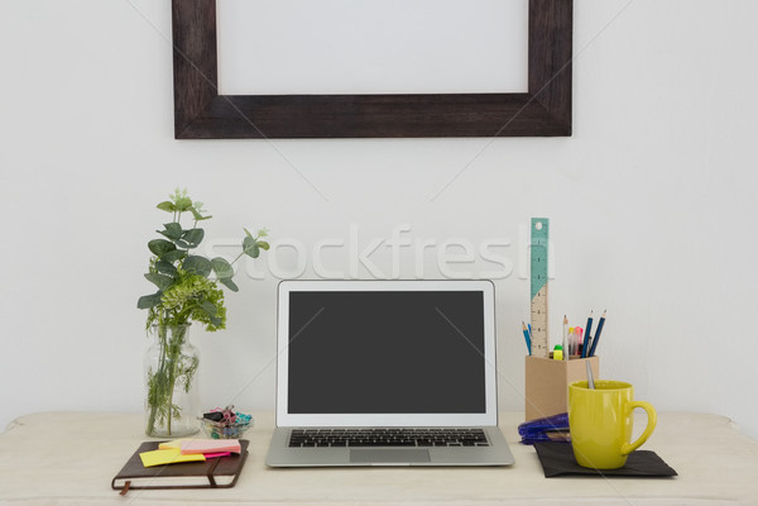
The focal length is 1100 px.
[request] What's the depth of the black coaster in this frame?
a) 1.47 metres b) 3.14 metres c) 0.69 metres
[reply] a
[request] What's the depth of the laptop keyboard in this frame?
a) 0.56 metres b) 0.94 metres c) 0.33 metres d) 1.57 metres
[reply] d
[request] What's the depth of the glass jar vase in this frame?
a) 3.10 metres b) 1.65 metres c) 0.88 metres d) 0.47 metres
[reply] b
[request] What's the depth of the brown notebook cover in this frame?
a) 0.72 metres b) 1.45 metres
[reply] b
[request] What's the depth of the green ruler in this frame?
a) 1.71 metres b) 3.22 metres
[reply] a
